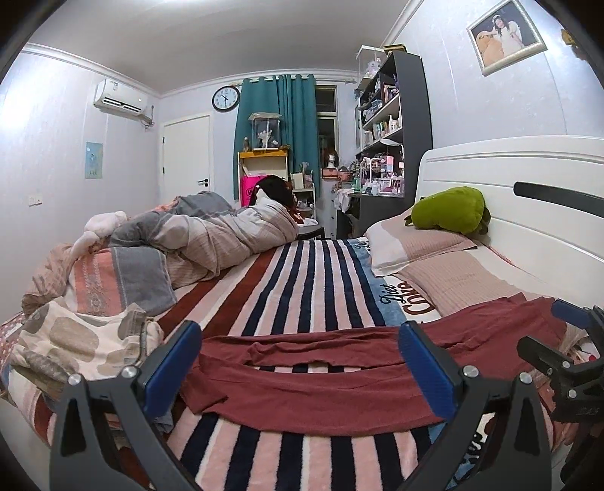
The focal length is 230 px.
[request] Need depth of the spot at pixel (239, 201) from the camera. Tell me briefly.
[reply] Depth: 9.9 ft.
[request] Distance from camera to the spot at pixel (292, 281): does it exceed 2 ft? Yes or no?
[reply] yes
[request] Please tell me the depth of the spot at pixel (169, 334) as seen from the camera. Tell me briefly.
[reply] 1.6 ft or so.
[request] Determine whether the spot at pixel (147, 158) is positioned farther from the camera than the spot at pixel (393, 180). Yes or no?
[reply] yes
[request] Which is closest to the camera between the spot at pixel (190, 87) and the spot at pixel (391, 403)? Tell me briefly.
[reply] The spot at pixel (391, 403).
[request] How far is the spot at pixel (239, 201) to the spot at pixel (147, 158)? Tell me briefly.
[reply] ~5.3 ft
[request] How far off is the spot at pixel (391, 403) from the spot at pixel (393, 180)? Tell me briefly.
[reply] 6.2 ft or so.
